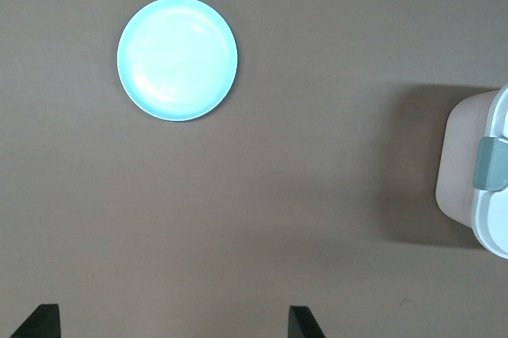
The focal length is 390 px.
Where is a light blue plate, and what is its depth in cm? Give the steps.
Position in the image: (178, 47)
Edges: (117, 59), (237, 59)
Apparent span = 237 - 117 = 120 px
True span ≈ 18.5 cm
Distance = focal length × true span / apparent span = 390 × 18.5 / 120 = 60.1 cm
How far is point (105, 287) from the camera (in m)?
0.67
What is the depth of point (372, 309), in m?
0.66
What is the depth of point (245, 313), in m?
0.66
